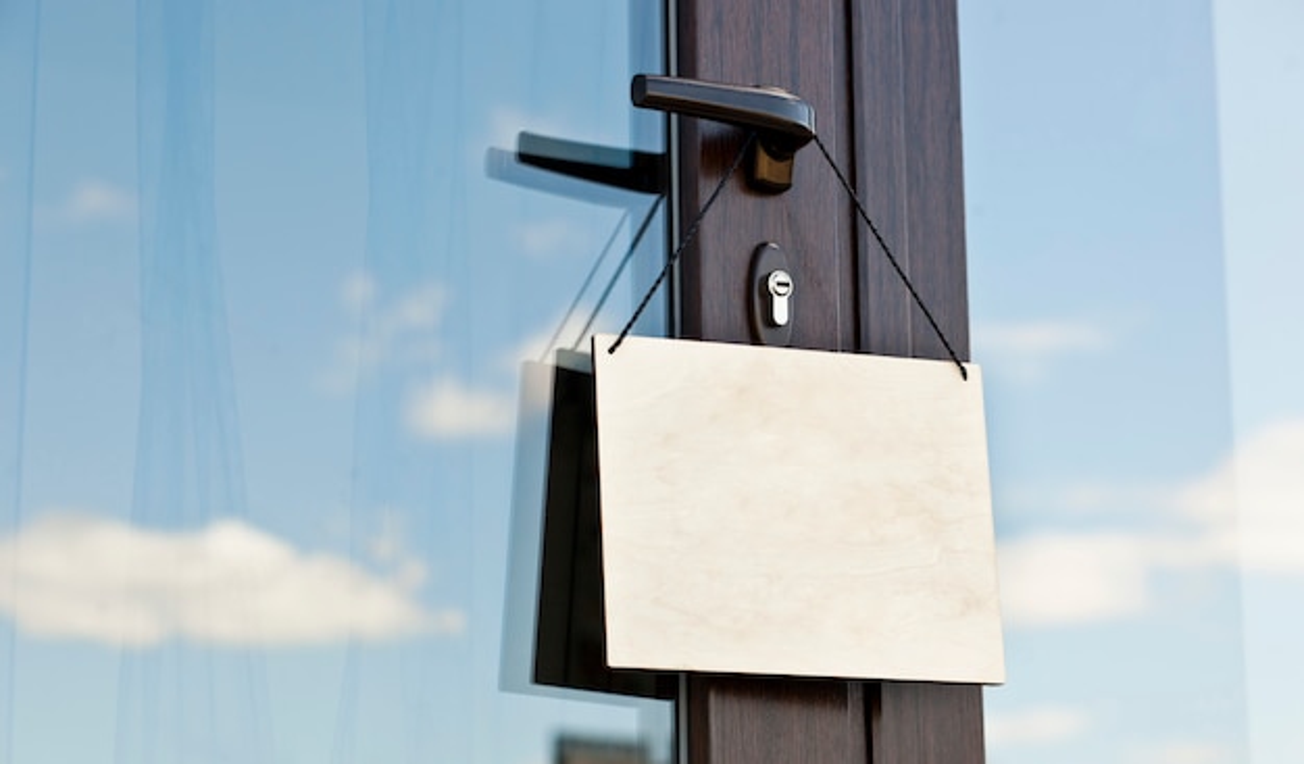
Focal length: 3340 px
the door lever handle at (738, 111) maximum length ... 0.13 m
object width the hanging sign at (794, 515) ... 0.29 m
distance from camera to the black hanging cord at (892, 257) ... 2.44 m
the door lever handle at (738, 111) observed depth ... 2.35 m
